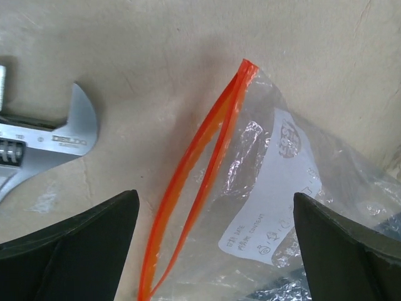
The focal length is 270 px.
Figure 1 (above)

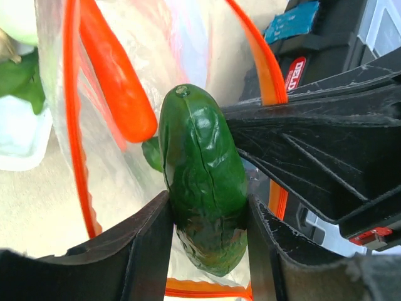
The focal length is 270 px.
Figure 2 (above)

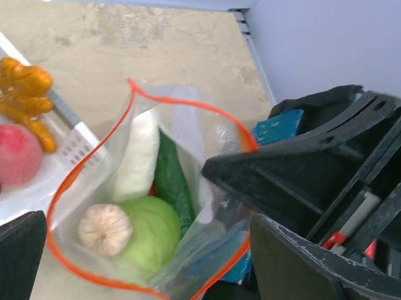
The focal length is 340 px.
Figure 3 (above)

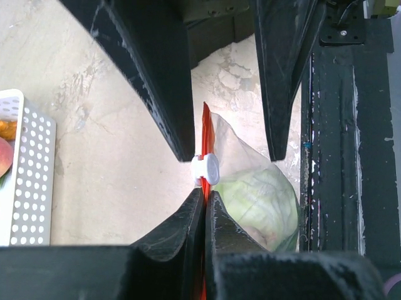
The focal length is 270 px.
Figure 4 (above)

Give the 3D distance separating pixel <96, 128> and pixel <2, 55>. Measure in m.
around 0.267 metres
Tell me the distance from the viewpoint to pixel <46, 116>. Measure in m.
around 0.444 metres
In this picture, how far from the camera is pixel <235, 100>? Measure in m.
around 0.427 metres
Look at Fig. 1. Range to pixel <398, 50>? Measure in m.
around 0.238 metres
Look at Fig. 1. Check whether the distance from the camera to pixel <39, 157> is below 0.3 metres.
yep
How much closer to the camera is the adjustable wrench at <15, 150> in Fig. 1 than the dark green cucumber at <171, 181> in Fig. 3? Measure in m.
0.250 metres
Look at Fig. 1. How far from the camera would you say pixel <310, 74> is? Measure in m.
around 0.221 metres
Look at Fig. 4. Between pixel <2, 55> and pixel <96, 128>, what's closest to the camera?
pixel <96, 128>
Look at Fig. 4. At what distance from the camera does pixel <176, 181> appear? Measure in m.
around 0.403 metres
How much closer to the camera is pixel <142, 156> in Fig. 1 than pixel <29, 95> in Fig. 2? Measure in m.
0.108 metres
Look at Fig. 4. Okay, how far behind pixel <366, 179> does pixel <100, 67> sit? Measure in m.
around 0.141 metres
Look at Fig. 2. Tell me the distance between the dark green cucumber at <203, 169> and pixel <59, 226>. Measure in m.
around 0.295 metres
